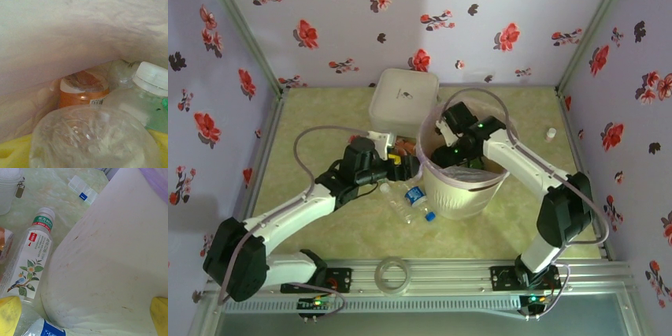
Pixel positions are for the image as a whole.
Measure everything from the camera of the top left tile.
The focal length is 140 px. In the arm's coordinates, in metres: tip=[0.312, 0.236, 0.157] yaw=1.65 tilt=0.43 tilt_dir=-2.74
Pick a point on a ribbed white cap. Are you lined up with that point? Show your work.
Ribbed white cap: at (154, 80)
Going straight down, the gripper lands at: (92, 137)
Error right in the image ≈ 0.042 m
Error up in the image ≈ 0.038 m
Image right, in the arm's axes = (cos(yaw), sin(yaw)) = (cos(1.65), sin(1.65)) = (-0.079, 0.997)
Image up, in the arm's axes = (-sin(yaw), cos(yaw)) = (-0.997, -0.079)
Move = error right * image right + error up * image up = 0.042 * (-0.079, 0.997) + 0.038 * (-0.997, -0.079) = (-0.041, 0.039) m
Target = tip + move = (0.312, 0.236) + (-0.041, 0.039) = (0.271, 0.275) m
Distance to move = sqrt((-0.041)^2 + 0.039^2) = 0.057 m
Lined up (within 0.02 m)? 0.057 >= 0.02, so no
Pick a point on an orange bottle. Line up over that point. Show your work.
Orange bottle: at (82, 94)
Going straight down, the gripper lands at: (92, 137)
Error right in the image ≈ -0.015 m
Error up in the image ≈ 0.025 m
Image right, in the arm's axes = (cos(yaw), sin(yaw)) = (cos(1.65), sin(1.65)) = (-0.079, 0.997)
Image up, in the arm's axes = (-sin(yaw), cos(yaw)) = (-0.997, -0.079)
Move = error right * image right + error up * image up = -0.015 * (-0.079, 0.997) + 0.025 * (-0.997, -0.079) = (-0.024, -0.017) m
Target = tip + move = (0.312, 0.236) + (-0.024, -0.017) = (0.288, 0.219) m
Distance to move = sqrt((-0.024)^2 + (-0.017)^2) = 0.029 m
Lined up before the move (within 0.02 m)? 0.029 >= 0.02, so no
